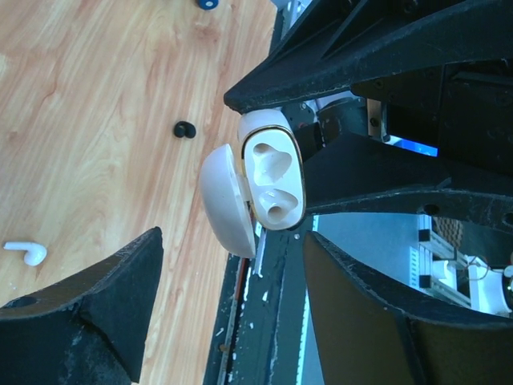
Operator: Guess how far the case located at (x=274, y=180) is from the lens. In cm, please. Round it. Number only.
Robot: 13
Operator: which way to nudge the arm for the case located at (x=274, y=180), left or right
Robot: right
